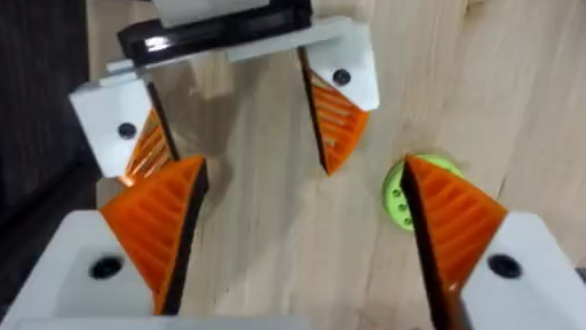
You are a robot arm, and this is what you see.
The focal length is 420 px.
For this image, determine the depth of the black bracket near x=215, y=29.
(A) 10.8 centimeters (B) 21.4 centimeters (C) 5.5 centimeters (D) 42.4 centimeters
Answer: B
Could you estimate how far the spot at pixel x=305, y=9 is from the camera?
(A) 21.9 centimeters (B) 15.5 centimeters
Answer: A
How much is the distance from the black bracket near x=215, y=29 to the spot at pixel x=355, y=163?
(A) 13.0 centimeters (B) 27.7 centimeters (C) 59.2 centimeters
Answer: B
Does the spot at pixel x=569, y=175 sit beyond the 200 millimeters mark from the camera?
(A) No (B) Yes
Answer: B
